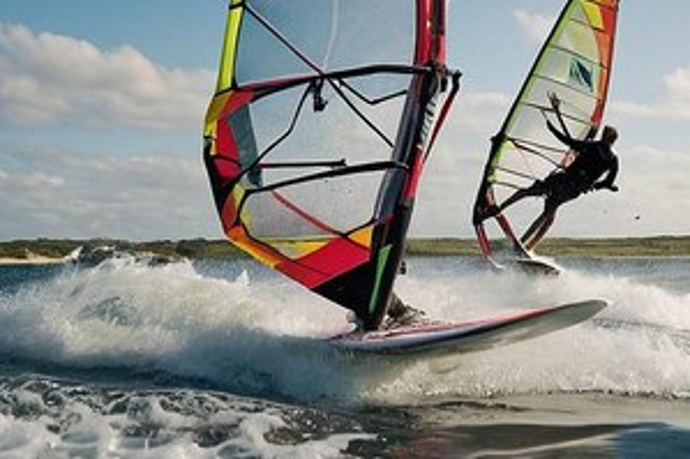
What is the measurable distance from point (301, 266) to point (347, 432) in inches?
98.9

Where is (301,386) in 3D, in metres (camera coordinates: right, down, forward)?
(-0.30, 1.10, 6.52)

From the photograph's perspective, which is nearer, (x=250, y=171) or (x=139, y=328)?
(x=250, y=171)

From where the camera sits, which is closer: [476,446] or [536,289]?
[476,446]

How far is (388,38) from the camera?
7068 mm

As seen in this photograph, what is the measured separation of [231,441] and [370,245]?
2.88 metres

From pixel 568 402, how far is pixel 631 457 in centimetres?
182

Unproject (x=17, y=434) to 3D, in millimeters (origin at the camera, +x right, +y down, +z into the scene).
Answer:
(-1473, 925, 4342)

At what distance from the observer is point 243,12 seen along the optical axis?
7.21 m

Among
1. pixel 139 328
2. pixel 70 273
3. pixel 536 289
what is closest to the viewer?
pixel 139 328

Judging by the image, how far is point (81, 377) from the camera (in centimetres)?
689

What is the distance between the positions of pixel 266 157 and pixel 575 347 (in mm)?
3045

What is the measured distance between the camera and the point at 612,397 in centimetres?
652

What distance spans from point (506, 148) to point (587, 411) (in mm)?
9934

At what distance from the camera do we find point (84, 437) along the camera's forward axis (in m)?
4.39

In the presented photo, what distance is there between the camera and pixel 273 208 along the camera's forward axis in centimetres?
740

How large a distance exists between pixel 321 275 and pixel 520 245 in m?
7.72

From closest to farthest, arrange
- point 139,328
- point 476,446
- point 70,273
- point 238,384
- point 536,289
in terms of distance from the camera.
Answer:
point 476,446 < point 238,384 < point 139,328 < point 70,273 < point 536,289

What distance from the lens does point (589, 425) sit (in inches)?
211

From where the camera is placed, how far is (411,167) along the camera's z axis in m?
6.93

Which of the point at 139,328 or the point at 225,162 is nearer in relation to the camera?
the point at 225,162

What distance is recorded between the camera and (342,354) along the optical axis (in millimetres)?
6508

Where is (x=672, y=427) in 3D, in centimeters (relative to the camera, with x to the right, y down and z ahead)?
(193, 117, 521)
